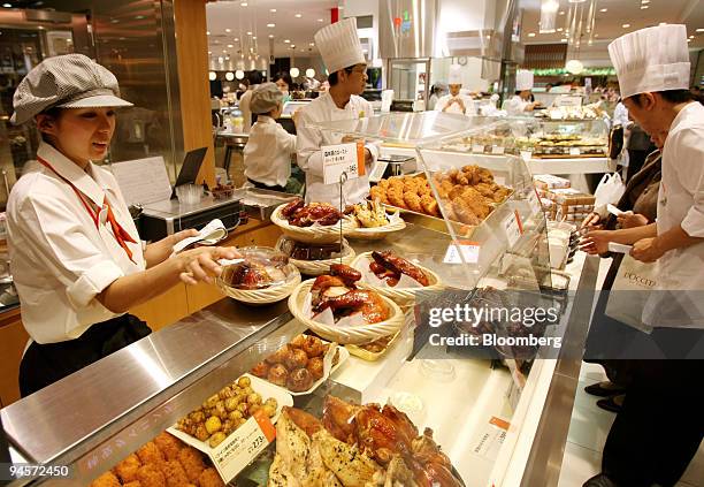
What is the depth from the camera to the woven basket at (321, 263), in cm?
158.7
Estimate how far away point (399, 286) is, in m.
1.356
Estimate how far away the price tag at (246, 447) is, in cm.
117.6
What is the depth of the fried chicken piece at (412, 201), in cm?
195.9
